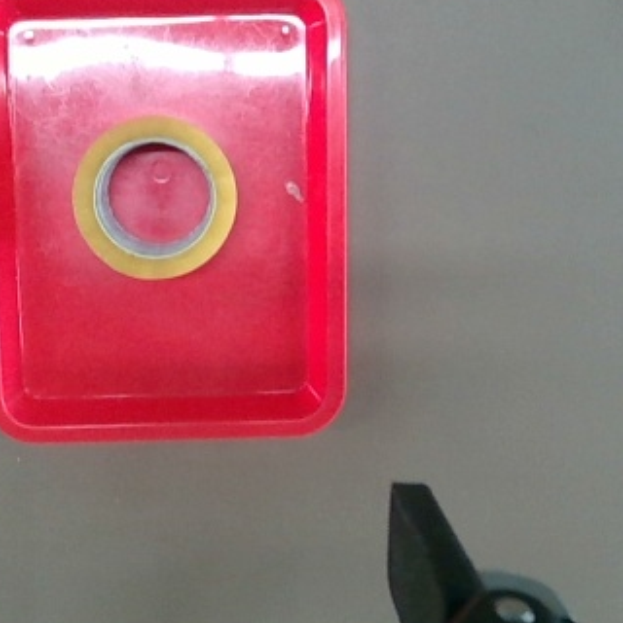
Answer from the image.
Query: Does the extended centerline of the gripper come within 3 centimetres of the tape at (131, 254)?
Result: No.
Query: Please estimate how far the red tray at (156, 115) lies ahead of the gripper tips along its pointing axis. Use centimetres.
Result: Close to 40.4 centimetres.
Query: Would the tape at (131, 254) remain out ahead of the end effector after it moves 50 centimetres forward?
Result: No.
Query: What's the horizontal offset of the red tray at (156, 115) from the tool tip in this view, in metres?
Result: Something like 0.035 metres left.
